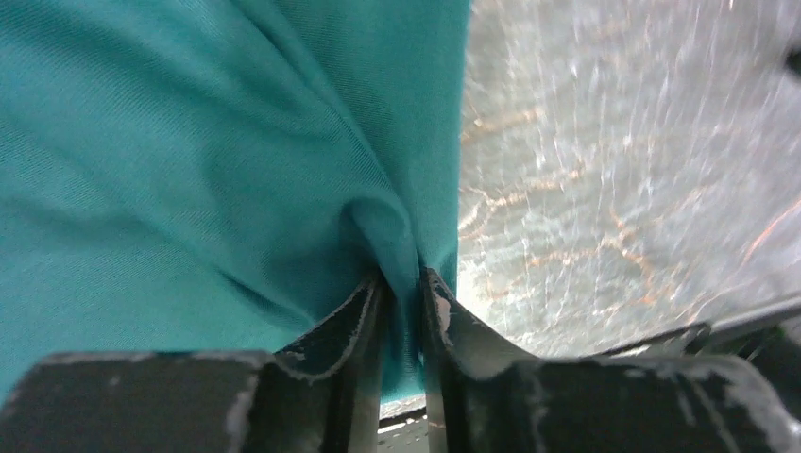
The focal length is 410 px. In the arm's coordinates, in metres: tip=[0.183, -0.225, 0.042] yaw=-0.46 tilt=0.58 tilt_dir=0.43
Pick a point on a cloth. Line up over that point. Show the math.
Cloth: at (229, 129)
Spot straight below the gripper: (401, 278)
Gap right in the image ~ -0.049 m
Gap up in the image ~ 0.054 m
Image right, in the arm's axes = (cos(yaw), sin(yaw)) = (cos(-0.46), sin(-0.46)) = (0.896, -0.444)
Image up, in the arm's axes = (-sin(yaw), cos(yaw)) = (0.444, 0.896)
Move = gap right * image right + gap up * image up = -0.049 * (0.896, -0.444) + 0.054 * (0.444, 0.896) = (-0.020, 0.070) m
Target = tip + move = (0.183, -0.225) + (-0.020, 0.070) = (0.163, -0.155) m
Length of the move = sqrt((-0.020)**2 + 0.070**2) = 0.073 m
Lined up before the move (within 0.02 m)? 0.073 >= 0.02, so no
